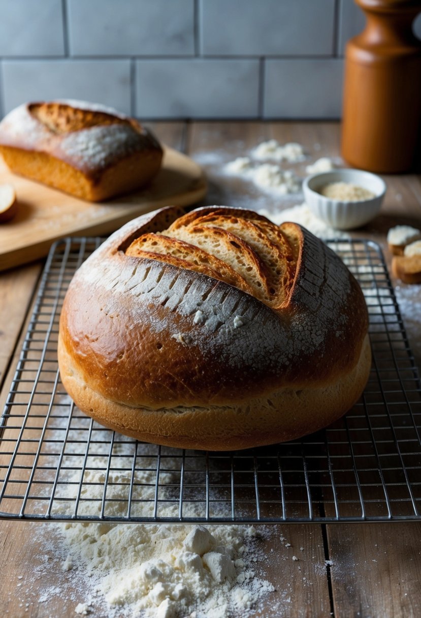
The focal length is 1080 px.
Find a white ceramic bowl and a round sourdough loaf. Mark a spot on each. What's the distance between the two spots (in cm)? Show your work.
White ceramic bowl: at (344, 208), depth ≈ 114.3 cm
Round sourdough loaf: at (214, 332), depth ≈ 80.8 cm
Difference across the image ≈ 18.7 cm
Depth difference = 114.3 − 80.8 = 33.5 cm
Total distance = √(difference across the image² + depth difference²) = √(18.7² + 33.5²) = 38.4 cm
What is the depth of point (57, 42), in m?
1.451
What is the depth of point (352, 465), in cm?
83.9
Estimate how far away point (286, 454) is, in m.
0.842
